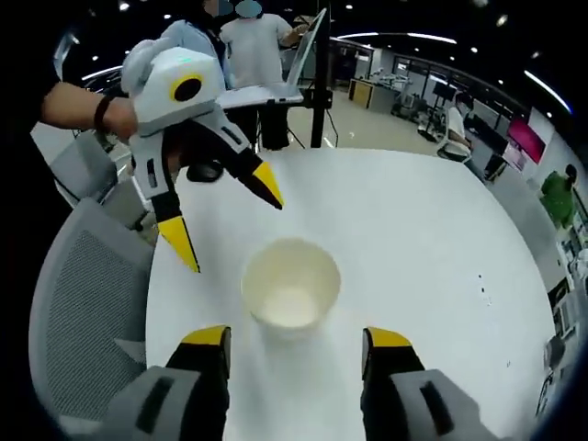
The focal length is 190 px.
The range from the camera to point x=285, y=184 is 392mm.
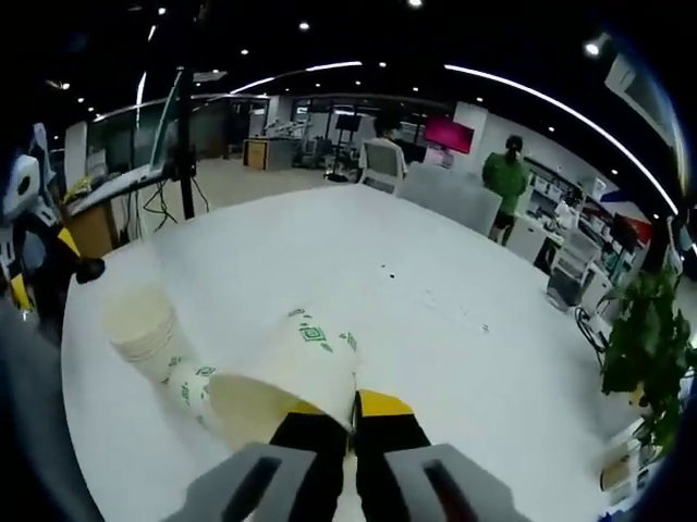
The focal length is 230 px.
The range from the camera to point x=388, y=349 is 287mm.
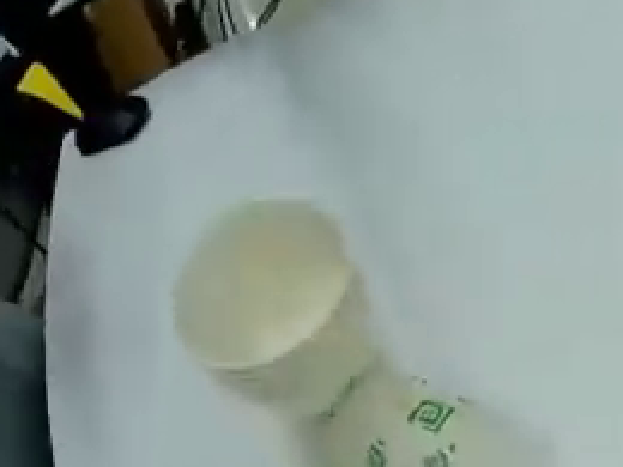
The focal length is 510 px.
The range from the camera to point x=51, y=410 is 321mm.
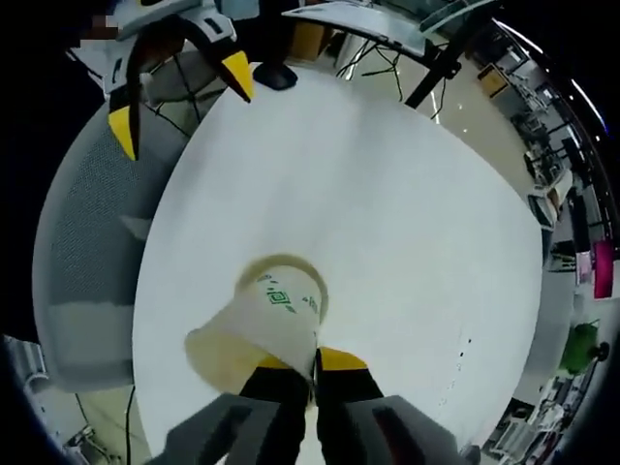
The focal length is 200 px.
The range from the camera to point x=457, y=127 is 1394mm.
